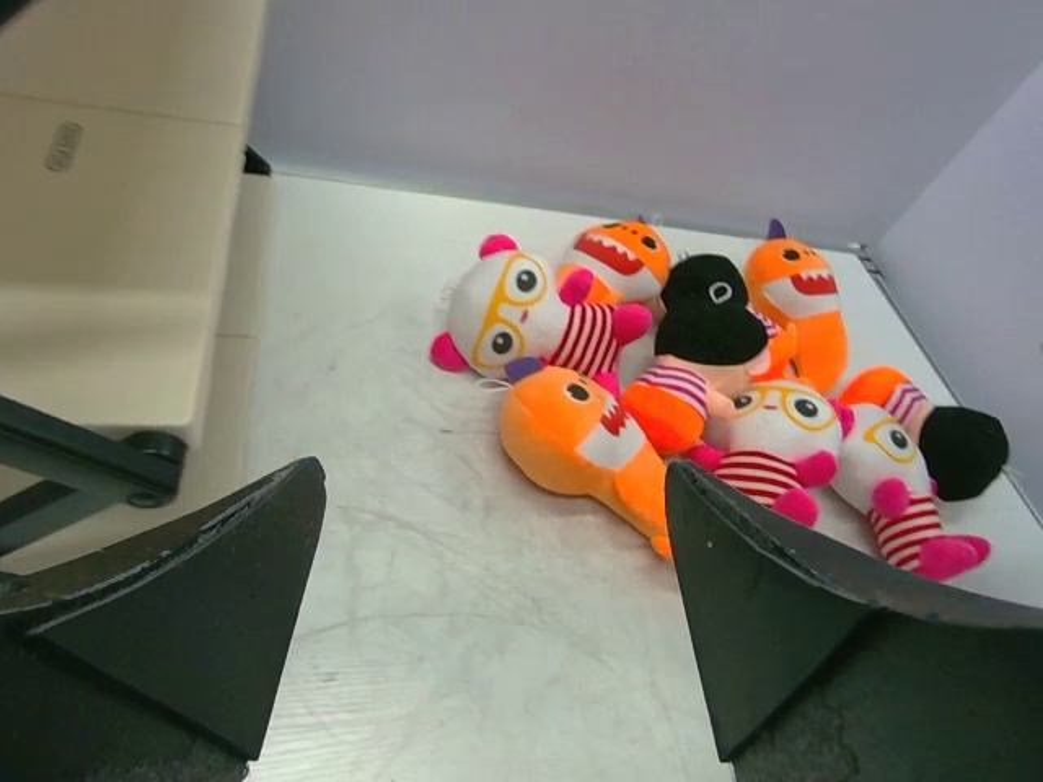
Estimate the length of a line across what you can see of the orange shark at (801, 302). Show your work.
True size ≈ 18.3 cm
Opposite edges: (764, 243), (844, 370)
Size in the image = sqrt((844 - 764)^2 + (370 - 243)^2) = 150 px
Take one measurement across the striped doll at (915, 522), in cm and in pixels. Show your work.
True size ≈ 16.3 cm
Opposite edges: (849, 429), (954, 576)
Size in the image = sqrt((954 - 849)^2 + (576 - 429)^2) = 181 px
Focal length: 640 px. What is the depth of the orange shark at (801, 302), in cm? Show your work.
Depth = focal length * true size / size in the image = 640 * 18.3 / 150 = 78.1 cm
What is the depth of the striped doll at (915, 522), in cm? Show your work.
Depth = focal length * true size / size in the image = 640 * 16.3 / 181 = 57.6 cm
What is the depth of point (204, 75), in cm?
42.3
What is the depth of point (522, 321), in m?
0.59
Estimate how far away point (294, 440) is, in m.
0.54
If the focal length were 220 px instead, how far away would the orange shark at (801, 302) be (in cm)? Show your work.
Depth = focal length * true size / size in the image = 220 * 18.3 / 150 = 26.8 cm
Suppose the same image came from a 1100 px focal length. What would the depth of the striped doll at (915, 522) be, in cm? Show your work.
Depth = focal length * true size / size in the image = 1100 * 16.3 / 181 = 99.1 cm
